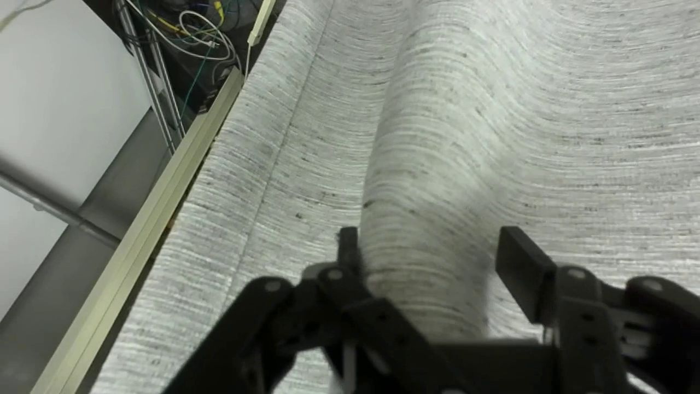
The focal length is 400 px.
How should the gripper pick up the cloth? Pinch the raised fold gently
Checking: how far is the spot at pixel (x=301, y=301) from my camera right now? About 118 mm.
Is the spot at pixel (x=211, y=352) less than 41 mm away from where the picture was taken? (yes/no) No.
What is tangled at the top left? Cables
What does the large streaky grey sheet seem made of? Woven fabric
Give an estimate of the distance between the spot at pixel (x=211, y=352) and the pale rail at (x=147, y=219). About 1573 mm.
